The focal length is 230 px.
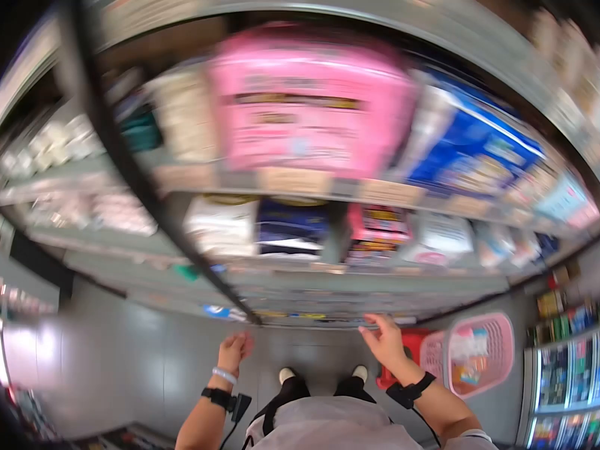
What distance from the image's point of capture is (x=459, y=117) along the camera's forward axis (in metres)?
0.11

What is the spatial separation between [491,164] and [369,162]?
104 mm

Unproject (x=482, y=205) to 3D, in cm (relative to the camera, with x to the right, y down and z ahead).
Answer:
(19.9, -2.5, 19.4)

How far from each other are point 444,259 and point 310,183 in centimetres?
28.8

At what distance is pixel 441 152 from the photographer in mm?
142

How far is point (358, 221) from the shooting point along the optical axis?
0.29 metres

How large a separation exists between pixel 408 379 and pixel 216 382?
1.237 feet

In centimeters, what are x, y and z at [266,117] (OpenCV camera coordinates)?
(-2.3, -7.1, 13.9)

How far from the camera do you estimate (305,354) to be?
1.44 metres

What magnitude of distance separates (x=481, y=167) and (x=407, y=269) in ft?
0.84

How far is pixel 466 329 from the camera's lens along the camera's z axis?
0.72 m

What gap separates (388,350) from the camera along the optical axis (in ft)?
1.21

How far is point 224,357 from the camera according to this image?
0.41m

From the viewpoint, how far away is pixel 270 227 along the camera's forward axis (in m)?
0.29

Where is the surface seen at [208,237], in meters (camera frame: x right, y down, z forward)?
(-0.130, 0.017, 0.310)

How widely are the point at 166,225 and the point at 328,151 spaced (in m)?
0.24

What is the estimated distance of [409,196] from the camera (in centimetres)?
19.5
